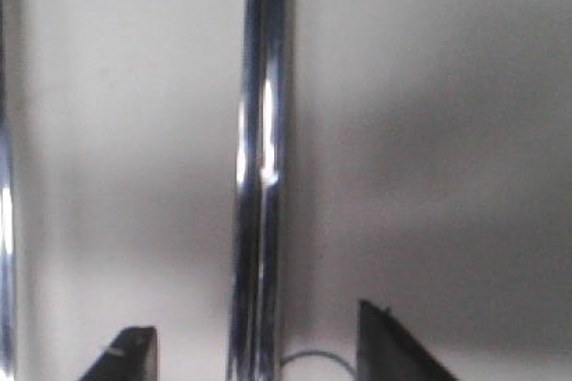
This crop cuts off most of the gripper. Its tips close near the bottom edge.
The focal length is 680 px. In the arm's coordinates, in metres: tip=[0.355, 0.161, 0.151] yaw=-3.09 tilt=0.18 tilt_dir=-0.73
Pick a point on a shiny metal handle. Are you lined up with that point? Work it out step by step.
Shiny metal handle: at (253, 369)
Going straight down, the gripper lands at: (282, 296)
Error right in the picture: about -0.008 m
Error up in the picture: about -0.018 m
Picture right, in the arm's axes = (cos(yaw), sin(yaw)) = (cos(-3.09), sin(-3.09)) = (-0.999, -0.052)
Picture up, in the arm's axes = (-sin(yaw), cos(yaw)) = (0.052, -0.999)
Move = error right * picture right + error up * picture up = -0.008 * (-0.999, -0.052) + (-0.018) * (0.052, -0.999) = (0.007, 0.018) m
Target = tip + move = (0.355, 0.161) + (0.007, 0.018) = (0.362, 0.179) m
Distance to move = sqrt(0.007^2 + 0.018^2) = 0.019 m
Lined up (within 0.02 m)? 0.019 < 0.02, so yes
